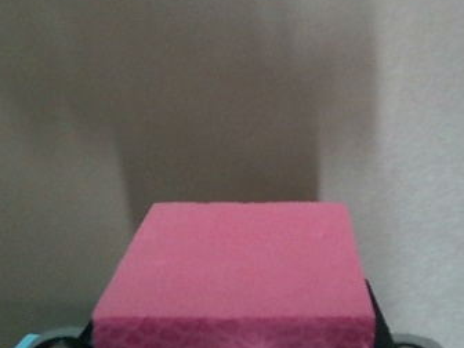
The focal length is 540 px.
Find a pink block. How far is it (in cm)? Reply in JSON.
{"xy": [235, 318], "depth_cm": 10.9}
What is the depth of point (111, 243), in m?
0.212
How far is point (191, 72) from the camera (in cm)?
19.5
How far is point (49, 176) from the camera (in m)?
0.208
